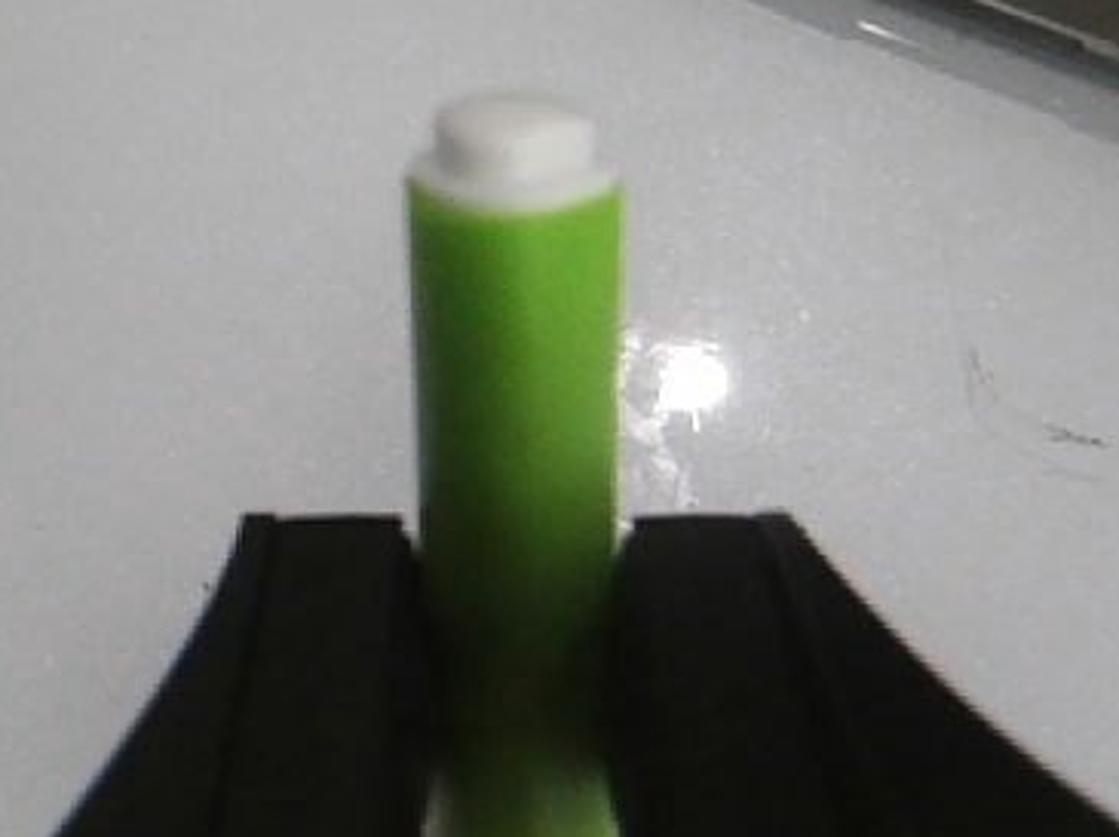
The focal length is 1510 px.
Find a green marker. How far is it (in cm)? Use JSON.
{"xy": [513, 200], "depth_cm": 9.3}
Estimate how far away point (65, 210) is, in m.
0.344
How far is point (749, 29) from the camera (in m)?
0.362
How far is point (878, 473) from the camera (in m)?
0.295
